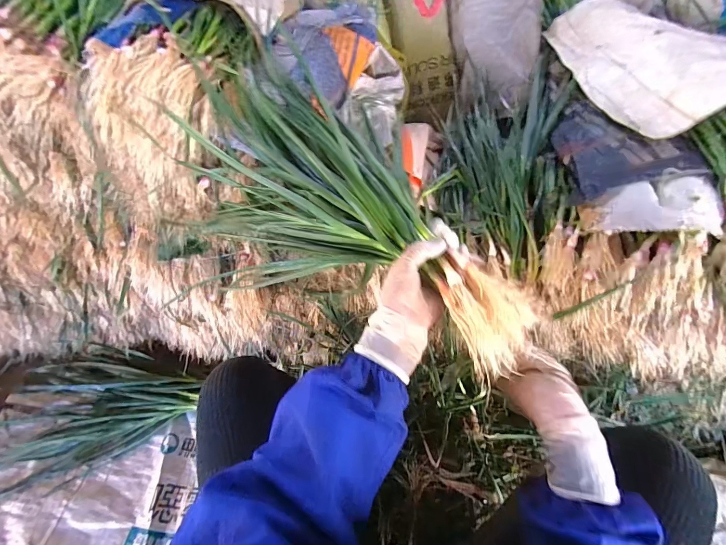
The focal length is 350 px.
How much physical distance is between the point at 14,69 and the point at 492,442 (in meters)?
0.95

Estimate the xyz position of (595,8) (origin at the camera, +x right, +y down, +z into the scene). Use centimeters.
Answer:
(51.3, -58.2, 77.1)

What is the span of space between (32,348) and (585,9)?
5.349 ft

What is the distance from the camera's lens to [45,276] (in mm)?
770

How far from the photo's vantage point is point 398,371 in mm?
358

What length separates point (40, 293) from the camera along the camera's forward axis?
0.83 metres

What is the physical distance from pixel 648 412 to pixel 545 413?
498 millimetres

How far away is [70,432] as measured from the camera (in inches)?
33.16

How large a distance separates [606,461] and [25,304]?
4.014 ft

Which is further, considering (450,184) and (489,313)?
(450,184)

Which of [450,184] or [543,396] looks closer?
[543,396]

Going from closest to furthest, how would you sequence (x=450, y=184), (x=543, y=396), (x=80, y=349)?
(x=543, y=396), (x=450, y=184), (x=80, y=349)

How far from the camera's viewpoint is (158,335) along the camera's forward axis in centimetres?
90.4

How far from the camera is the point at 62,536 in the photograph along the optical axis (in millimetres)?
726

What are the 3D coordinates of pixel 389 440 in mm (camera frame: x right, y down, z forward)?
(25, 160, 333)

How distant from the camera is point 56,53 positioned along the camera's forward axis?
497 millimetres

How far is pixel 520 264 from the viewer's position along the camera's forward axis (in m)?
0.61

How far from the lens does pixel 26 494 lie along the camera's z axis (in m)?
0.77

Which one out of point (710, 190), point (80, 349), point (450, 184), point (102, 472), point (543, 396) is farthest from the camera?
point (80, 349)

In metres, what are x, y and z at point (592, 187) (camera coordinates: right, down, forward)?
(0.359, -0.134, 0.547)

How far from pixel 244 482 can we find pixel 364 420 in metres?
0.11

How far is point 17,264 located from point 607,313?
3.734 feet

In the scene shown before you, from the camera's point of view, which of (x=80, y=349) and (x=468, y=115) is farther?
(x=80, y=349)
